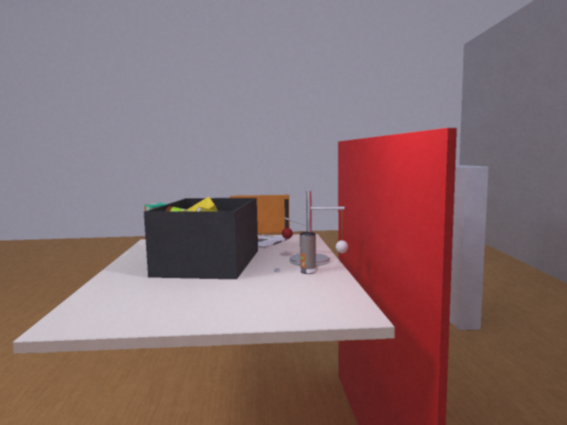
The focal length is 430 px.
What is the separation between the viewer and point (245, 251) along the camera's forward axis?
150.3 cm

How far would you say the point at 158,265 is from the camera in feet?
4.54

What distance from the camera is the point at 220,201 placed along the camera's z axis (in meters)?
1.73

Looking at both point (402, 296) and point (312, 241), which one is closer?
point (402, 296)

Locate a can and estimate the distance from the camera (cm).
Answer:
(307, 252), 139.6 cm

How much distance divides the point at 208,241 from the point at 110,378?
132.5 centimetres

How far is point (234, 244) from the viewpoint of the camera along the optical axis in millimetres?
1344

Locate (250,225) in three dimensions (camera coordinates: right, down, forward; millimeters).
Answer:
(-124, 50, 1581)

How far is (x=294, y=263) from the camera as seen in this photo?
153.2cm

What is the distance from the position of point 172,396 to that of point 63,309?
3.633 ft

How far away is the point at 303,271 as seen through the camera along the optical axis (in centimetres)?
141.1

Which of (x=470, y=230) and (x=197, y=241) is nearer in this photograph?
(x=197, y=241)

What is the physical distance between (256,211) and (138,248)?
0.56 metres

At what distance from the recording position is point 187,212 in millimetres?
1347

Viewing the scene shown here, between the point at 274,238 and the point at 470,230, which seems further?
the point at 470,230

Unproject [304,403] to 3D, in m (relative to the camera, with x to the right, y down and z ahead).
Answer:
(0.094, 0.881, 1.972)

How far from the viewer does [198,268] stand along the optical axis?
1.37 meters

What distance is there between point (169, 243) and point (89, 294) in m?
0.28
